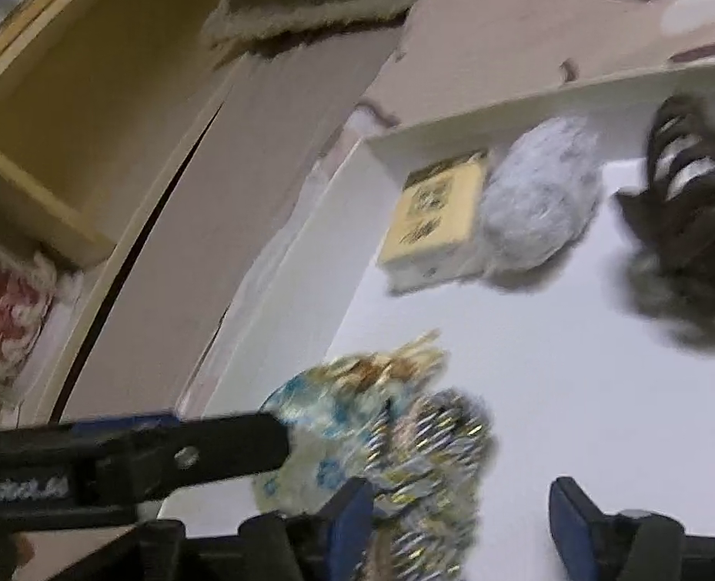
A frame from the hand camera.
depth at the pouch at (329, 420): 239 mm
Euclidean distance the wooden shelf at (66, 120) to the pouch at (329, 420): 785 mm
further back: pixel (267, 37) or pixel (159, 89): Pixel (159, 89)
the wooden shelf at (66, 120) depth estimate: 793 mm
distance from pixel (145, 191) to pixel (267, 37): 286 mm
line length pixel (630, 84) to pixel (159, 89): 875 mm
